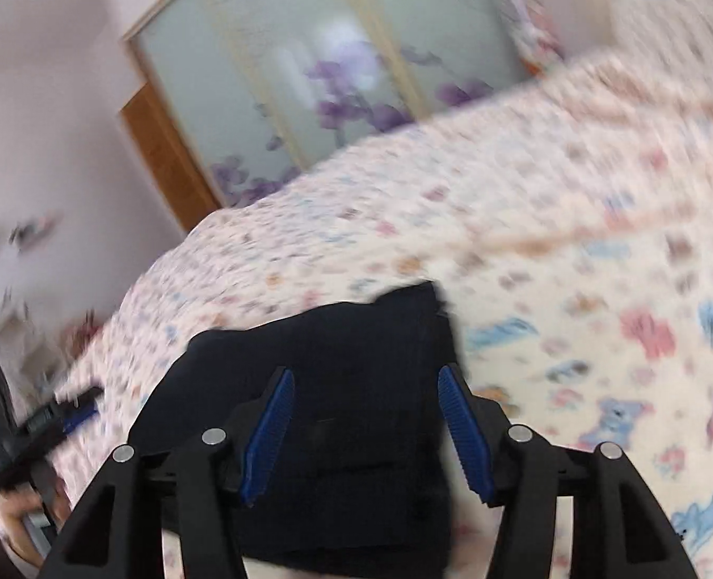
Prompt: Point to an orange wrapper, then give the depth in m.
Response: This image doesn't seem to have an orange wrapper in it.

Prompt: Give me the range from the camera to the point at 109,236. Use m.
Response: Looking through the camera, the point at 109,236 is about 2.273 m away.

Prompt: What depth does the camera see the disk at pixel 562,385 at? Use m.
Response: The camera can't see the disk from here.

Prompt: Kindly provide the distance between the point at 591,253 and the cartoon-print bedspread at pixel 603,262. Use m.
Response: The segment joining the point at 591,253 and the cartoon-print bedspread at pixel 603,262 has a length of 0.018 m.

